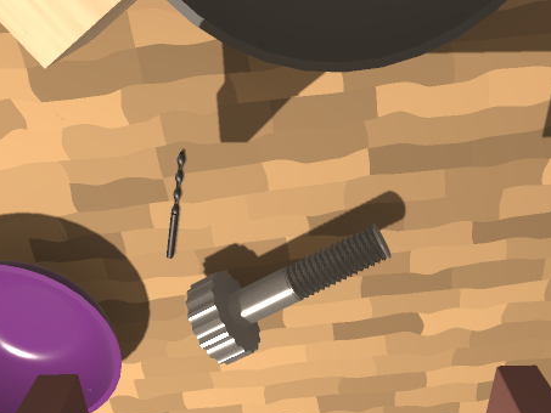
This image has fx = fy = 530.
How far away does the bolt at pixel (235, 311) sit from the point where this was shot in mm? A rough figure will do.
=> 221 millimeters.
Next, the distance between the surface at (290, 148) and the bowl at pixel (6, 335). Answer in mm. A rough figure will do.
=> 166 millimeters.
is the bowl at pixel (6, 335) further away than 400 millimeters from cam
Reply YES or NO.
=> NO.
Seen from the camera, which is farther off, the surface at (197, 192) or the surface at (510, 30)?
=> The surface at (197, 192).
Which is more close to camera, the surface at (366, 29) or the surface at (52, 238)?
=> The surface at (366, 29).
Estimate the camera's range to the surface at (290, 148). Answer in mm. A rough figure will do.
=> 214 millimeters.
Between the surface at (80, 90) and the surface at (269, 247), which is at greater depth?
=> The surface at (269, 247).
